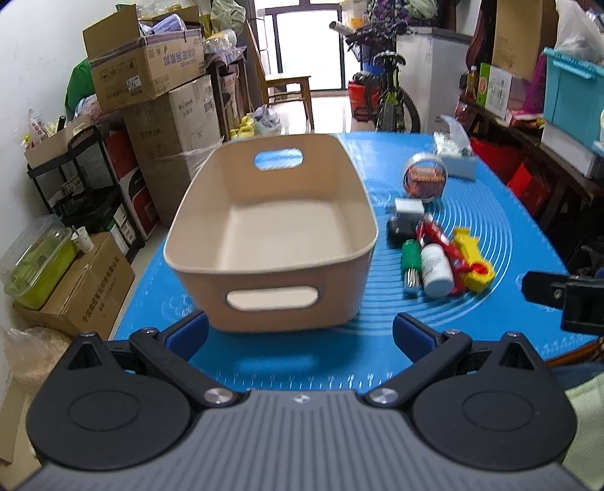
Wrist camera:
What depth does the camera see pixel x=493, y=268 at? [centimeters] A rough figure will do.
I'd estimate 34 cm.
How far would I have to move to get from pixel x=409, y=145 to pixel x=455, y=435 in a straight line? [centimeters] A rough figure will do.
approx 74 cm
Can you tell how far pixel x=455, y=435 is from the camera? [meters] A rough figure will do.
Looks like 0.04 m.
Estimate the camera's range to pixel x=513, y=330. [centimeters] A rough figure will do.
Approximately 27 cm.
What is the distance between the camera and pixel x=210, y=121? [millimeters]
Its depth is about 1191 mm.
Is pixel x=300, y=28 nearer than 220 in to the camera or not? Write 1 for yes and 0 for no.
1
